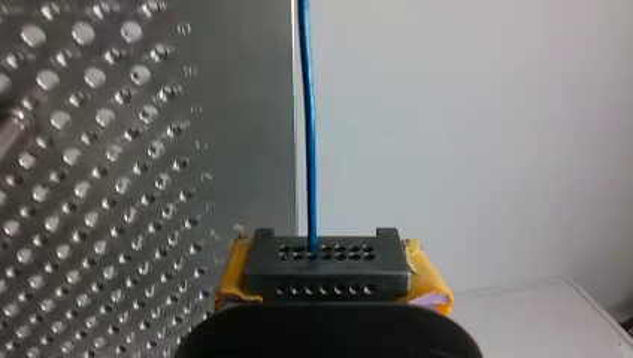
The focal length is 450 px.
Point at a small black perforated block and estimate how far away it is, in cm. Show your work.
Position in the image: (357, 269)
Endpoints: (247, 264), (406, 264)
Size in pixels = 406 - 247 = 159 px
Actual size ≈ 4.0 cm
Depth = focal length · actual size / size in pixels = 450 · 4.0 / 159 = 11.3 cm
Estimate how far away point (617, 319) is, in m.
1.613
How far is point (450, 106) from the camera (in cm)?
101.8
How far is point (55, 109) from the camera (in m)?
0.211
